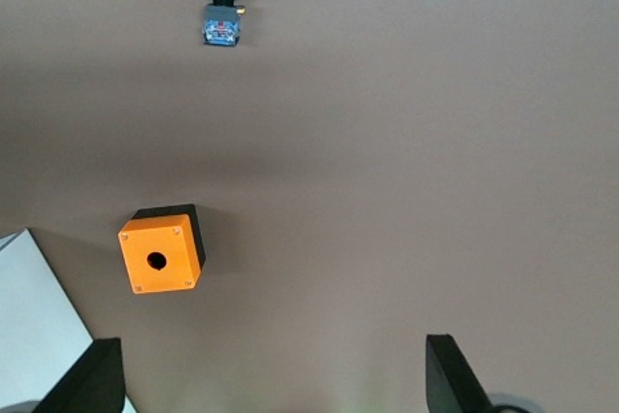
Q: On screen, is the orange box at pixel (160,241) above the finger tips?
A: Yes.
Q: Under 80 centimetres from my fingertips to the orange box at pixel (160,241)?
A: Yes.
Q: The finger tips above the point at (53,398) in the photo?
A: Yes.
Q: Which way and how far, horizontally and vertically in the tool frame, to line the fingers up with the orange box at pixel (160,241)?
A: Left: 14.8 centimetres and down: 7.9 centimetres.
